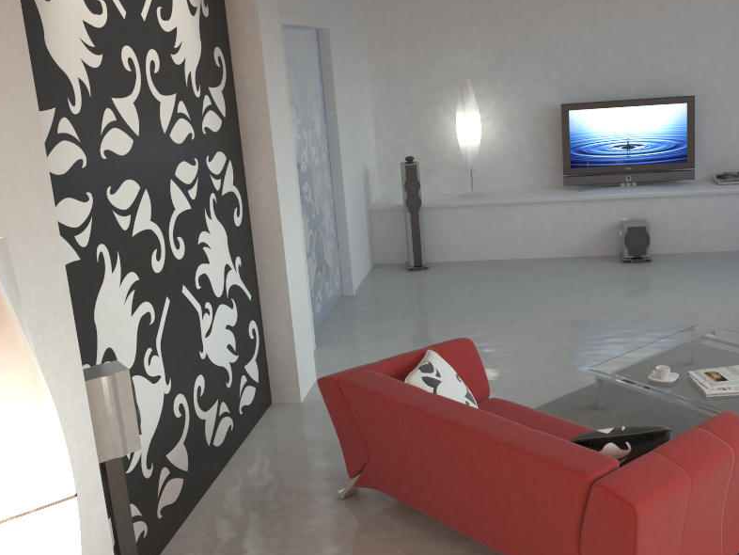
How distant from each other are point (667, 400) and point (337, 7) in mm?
4939

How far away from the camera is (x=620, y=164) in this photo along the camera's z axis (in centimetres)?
867

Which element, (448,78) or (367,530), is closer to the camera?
(367,530)

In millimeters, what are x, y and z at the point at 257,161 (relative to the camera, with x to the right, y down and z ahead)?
(-695, -721, 5185)

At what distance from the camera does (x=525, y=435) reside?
10.4ft

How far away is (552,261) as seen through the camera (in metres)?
8.58

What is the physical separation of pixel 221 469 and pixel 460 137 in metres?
5.16

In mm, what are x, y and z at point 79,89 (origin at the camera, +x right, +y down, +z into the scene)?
(-1164, -755, 3389)

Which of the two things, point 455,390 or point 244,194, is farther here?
point 244,194

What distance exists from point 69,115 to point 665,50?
695 cm

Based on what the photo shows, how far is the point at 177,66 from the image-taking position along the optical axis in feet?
14.1

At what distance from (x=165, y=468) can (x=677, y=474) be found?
7.77 feet

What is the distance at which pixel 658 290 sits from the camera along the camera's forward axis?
23.8 feet

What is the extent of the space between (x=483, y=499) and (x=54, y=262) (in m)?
1.85

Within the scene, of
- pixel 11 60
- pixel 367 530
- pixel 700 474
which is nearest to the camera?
pixel 11 60

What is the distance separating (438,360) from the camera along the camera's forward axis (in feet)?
13.6

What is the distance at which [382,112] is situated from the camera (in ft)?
30.4

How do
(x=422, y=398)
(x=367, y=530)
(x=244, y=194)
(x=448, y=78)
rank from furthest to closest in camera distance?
(x=448, y=78) > (x=244, y=194) > (x=367, y=530) > (x=422, y=398)

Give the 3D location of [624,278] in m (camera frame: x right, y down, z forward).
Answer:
(2.39, 0.01, 7.71)

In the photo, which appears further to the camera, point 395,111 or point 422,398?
point 395,111

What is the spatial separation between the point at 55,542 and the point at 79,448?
639 mm

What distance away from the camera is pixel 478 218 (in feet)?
28.7

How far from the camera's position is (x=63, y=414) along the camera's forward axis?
9.45 feet
